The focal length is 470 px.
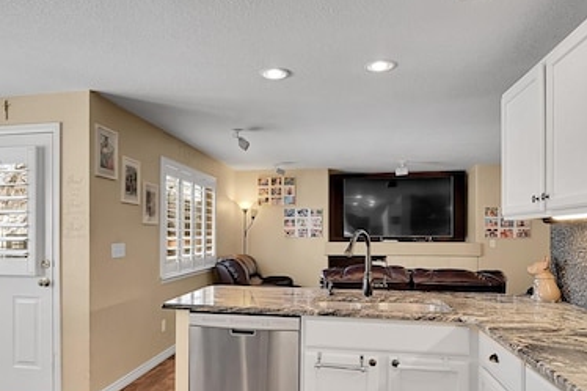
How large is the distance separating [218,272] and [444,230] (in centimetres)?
406

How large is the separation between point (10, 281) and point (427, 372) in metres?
3.05

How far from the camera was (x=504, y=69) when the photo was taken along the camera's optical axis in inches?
126

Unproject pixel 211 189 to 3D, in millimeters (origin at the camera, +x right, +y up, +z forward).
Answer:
(-1171, 71, 6484)

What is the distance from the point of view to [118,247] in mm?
3757

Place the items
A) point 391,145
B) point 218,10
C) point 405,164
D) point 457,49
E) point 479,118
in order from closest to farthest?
point 218,10
point 457,49
point 479,118
point 391,145
point 405,164

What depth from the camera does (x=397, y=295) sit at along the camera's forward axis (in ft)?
10.5

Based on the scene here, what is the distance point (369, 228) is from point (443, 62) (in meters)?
5.38

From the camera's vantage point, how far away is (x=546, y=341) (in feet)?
5.82

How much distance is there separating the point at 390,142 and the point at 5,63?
13.2 feet

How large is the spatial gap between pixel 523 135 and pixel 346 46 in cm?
105

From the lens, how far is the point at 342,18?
94.2 inches

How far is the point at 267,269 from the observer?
804cm

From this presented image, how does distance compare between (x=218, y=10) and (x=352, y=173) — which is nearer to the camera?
(x=218, y=10)

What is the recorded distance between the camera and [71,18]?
230 cm

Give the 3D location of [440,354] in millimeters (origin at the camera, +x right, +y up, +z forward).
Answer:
(704, -777, 2280)

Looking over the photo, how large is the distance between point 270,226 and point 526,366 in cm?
654

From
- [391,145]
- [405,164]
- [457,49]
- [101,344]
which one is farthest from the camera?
[405,164]

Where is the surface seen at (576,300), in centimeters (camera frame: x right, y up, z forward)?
(155, -59, 269)

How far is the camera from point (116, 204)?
3.77 m

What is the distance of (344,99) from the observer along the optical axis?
3828 millimetres

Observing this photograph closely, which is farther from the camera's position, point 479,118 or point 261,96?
point 479,118

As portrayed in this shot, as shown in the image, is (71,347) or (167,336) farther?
(167,336)
